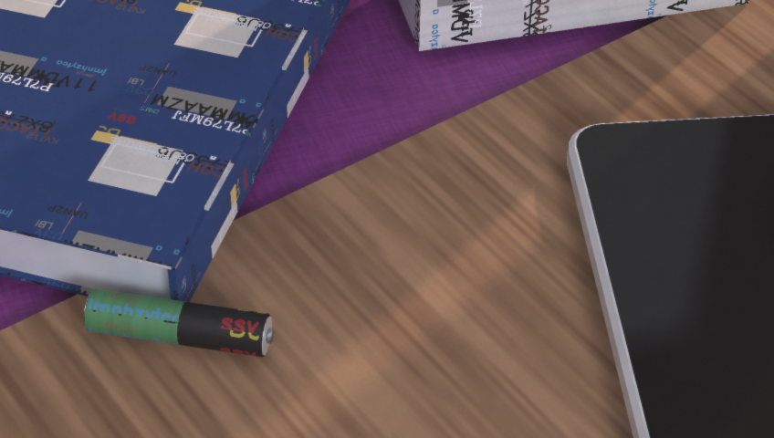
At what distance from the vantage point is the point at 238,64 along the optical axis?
1.540 feet

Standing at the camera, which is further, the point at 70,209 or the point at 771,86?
the point at 771,86

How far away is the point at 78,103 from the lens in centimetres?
45.7

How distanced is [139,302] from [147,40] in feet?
0.299

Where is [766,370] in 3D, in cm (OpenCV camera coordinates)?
(8.8, 3.5, 40.7)

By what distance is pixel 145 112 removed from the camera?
1.493 ft

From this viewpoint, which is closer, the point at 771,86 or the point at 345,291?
the point at 345,291

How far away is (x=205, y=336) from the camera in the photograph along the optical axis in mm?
414

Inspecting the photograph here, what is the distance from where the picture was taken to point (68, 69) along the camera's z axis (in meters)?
0.467

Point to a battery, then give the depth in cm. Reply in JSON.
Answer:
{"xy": [178, 322], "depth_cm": 41.4}

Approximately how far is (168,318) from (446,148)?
10.0 cm

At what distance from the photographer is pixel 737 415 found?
1.302ft

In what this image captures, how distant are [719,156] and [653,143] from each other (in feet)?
0.057

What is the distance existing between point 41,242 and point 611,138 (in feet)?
0.498

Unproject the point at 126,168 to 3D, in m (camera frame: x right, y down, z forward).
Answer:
(-0.066, -0.013, 0.440)

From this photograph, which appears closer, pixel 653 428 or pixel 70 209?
pixel 653 428

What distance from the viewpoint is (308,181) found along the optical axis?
1.534ft

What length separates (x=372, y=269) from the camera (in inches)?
17.33
